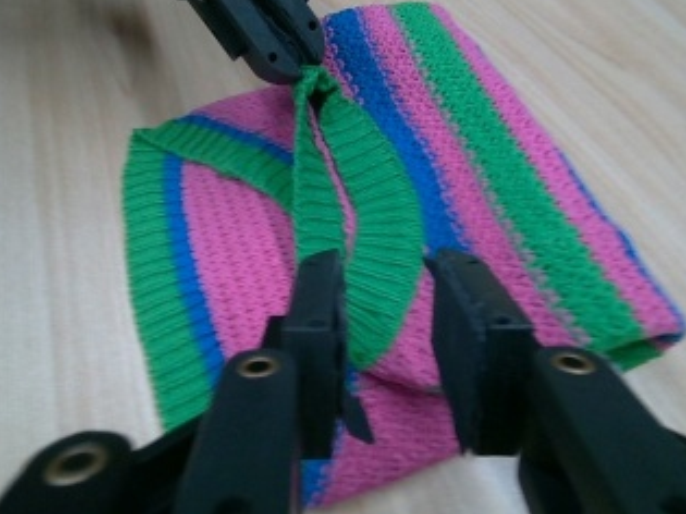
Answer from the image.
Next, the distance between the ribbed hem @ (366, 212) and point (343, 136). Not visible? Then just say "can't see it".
4 cm.
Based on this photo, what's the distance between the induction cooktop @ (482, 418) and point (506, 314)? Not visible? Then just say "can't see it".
can't see it
